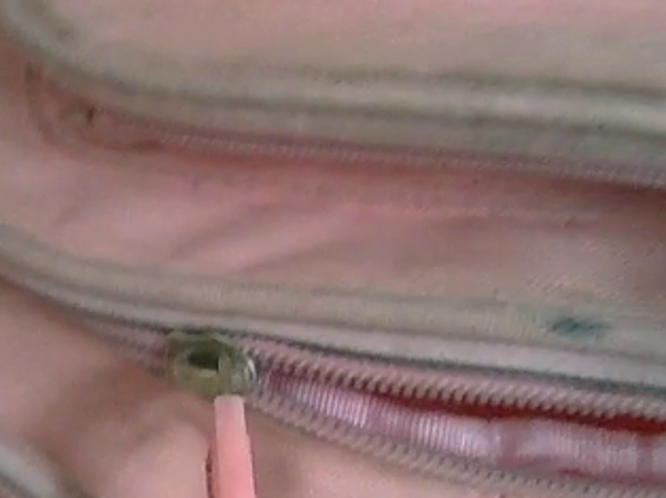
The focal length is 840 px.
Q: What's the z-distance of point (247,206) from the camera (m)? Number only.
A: 0.143
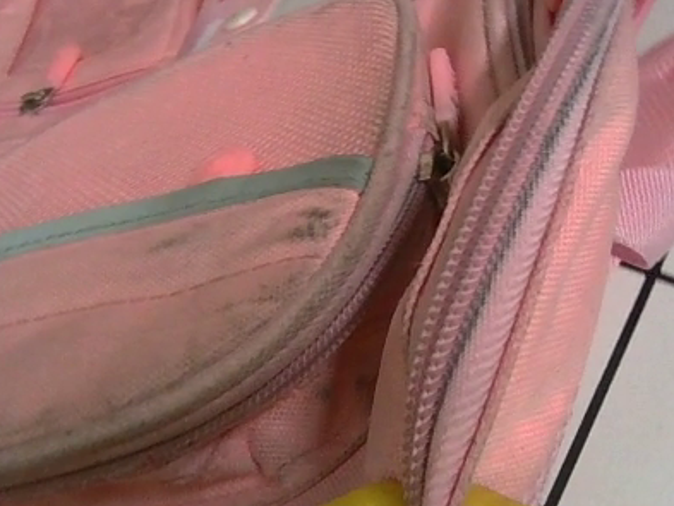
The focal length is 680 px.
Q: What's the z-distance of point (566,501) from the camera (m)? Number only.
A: 0.216
